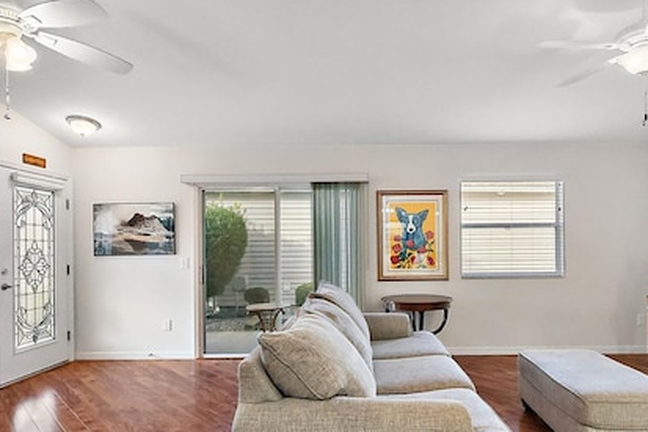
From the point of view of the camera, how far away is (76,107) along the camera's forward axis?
173 inches

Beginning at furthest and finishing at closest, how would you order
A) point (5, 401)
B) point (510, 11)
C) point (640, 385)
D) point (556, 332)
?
point (556, 332) > point (5, 401) > point (510, 11) > point (640, 385)

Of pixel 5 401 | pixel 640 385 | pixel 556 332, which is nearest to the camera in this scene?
pixel 640 385

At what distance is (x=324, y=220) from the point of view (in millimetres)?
4910

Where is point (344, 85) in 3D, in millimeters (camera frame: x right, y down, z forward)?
(196, -1096, 3898)

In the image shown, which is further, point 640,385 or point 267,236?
point 267,236

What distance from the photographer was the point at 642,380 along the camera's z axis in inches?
90.0

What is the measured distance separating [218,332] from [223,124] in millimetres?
2242

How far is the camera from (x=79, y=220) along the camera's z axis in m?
5.21

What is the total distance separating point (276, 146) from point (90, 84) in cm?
180

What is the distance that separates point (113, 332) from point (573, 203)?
529 cm

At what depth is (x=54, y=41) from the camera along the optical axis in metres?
2.64

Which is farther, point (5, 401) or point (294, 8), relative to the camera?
point (5, 401)

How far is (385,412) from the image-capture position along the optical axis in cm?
157

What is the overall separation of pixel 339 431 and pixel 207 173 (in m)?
4.00

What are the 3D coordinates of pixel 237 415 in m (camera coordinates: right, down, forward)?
(-0.31, 0.73, 1.61)

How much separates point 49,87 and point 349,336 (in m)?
3.35

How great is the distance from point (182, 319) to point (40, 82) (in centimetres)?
256

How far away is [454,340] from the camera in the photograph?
4749 millimetres

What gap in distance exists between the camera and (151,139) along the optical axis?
500cm

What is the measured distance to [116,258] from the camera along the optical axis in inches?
202

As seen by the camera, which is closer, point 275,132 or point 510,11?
point 510,11

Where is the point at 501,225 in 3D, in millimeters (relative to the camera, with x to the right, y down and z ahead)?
(2014, 111, 4851)
